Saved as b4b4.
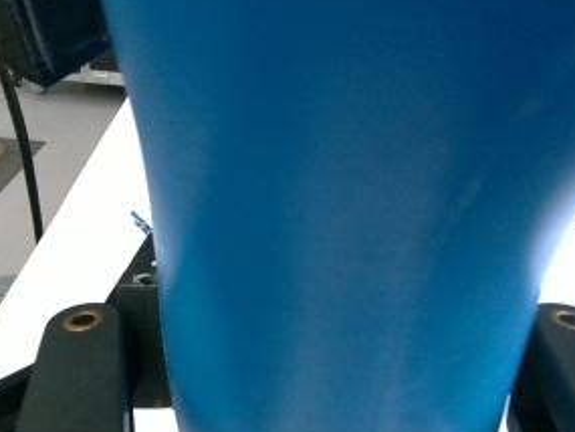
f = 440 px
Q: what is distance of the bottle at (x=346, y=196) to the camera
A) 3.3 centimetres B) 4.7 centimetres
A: B
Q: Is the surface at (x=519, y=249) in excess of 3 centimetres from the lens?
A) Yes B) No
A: A
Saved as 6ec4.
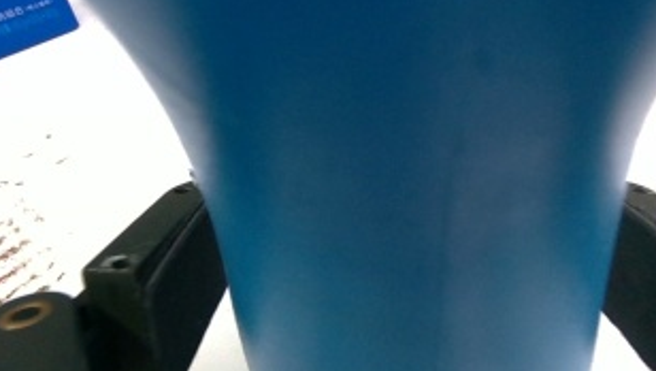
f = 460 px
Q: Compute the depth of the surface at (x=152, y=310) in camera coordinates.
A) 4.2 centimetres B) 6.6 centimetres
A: B
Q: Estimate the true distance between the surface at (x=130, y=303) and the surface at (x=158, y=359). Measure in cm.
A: 0.9 centimetres
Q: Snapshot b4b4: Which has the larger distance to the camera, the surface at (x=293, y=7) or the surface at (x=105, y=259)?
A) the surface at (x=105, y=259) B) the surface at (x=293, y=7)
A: A
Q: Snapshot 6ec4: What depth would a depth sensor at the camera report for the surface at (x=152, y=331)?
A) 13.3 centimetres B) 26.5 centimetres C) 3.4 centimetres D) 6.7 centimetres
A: D
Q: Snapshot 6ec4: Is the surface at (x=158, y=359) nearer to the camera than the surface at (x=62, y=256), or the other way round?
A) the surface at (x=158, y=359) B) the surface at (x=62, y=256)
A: A
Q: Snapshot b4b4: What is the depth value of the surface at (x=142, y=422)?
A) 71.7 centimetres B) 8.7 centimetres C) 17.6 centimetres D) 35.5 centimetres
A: C
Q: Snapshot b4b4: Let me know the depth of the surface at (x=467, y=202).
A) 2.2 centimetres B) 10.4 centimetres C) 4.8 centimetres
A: C
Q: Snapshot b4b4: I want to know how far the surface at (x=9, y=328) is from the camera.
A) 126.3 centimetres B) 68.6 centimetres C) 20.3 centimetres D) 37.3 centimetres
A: C
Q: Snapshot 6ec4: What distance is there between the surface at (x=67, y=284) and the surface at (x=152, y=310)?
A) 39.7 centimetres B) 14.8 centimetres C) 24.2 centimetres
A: B
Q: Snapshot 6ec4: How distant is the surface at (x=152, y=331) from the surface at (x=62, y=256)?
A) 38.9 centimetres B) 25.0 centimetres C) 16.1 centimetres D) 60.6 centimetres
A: C
